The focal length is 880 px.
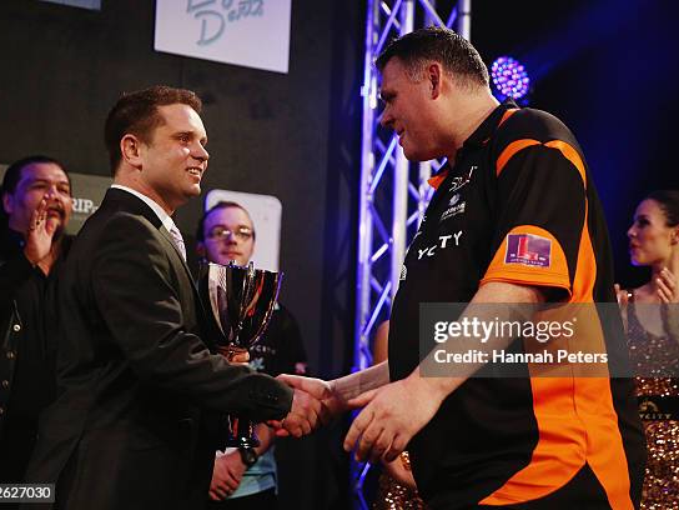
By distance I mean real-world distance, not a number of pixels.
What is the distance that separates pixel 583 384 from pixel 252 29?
3994 mm

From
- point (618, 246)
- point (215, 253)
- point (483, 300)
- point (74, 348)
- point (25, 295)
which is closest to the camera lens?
point (483, 300)

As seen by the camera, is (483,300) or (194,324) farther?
(194,324)

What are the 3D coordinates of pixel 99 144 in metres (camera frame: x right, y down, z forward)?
(-1.35, -0.62, 4.94)

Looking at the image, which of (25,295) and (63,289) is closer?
(63,289)

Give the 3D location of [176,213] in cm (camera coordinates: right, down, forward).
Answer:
(-94, -24, 507)

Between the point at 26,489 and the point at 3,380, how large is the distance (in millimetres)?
1454

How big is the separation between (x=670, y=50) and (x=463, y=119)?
12.5 feet

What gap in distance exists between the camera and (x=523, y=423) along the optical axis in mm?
1788

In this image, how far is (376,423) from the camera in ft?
5.47

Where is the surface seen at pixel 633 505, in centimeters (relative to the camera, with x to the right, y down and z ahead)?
(62, 52, 183)

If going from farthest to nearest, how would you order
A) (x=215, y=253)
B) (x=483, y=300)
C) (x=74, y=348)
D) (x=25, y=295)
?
(x=215, y=253)
(x=25, y=295)
(x=74, y=348)
(x=483, y=300)

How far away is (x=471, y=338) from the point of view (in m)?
1.72

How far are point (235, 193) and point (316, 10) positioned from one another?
133 cm

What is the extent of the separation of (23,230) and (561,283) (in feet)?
10.1

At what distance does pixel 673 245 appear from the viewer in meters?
4.33

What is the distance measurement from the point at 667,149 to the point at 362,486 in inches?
110

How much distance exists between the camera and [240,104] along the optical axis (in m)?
5.34

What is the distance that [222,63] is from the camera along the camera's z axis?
17.3 ft

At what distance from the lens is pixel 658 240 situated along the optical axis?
4332 mm

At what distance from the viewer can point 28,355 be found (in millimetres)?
3856

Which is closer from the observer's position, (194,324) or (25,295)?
(194,324)

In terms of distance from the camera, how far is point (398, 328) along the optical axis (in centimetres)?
204
